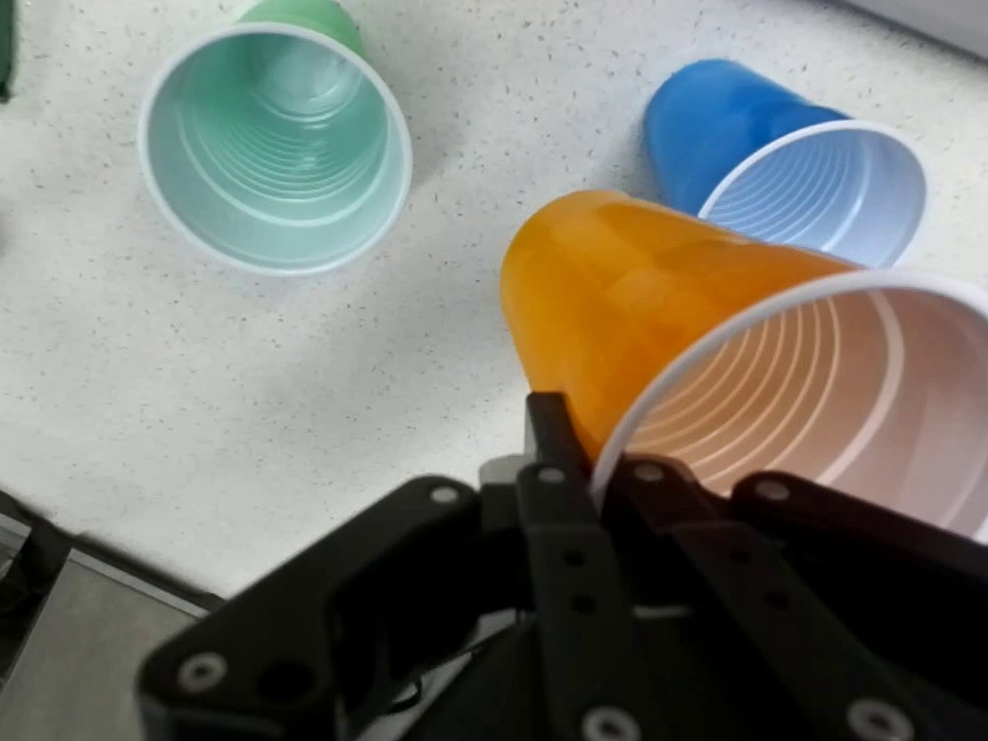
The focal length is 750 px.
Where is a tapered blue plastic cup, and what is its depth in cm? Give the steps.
Location: (794, 173)
Edges: (645, 113), (923, 216)
Span in the image = sqrt((923 - 645)^2 + (216 - 113)^2) = 296 px
True span ≈ 13.0 cm
Distance = focal length * true span / span in the image = 750 * 13.0 / 296 = 32.9 cm
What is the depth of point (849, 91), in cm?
37.3
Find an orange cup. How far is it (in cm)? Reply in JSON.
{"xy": [857, 343], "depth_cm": 17.8}
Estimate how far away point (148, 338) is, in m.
0.447
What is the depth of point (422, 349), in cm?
46.2
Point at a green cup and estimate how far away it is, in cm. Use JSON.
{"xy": [273, 127], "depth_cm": 34.9}
